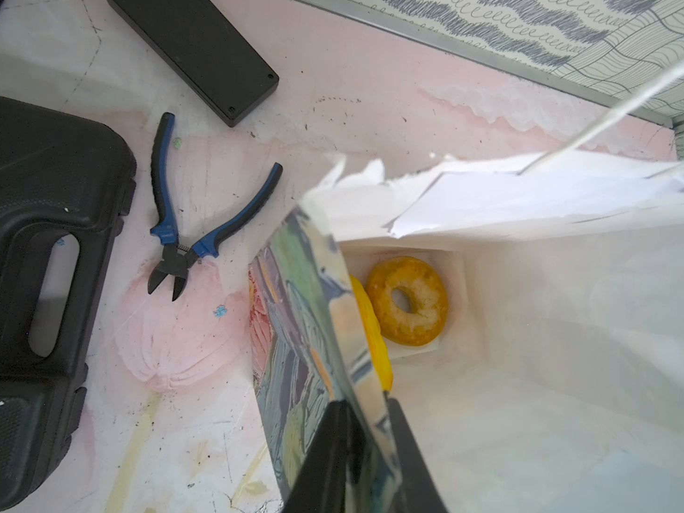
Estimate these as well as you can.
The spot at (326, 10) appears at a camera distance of 36 cm.
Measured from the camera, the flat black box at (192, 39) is 29 cm away.
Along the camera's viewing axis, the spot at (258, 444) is 30 cm out.
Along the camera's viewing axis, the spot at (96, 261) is 24 cm out.
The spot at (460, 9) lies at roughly 38 cm from the camera.
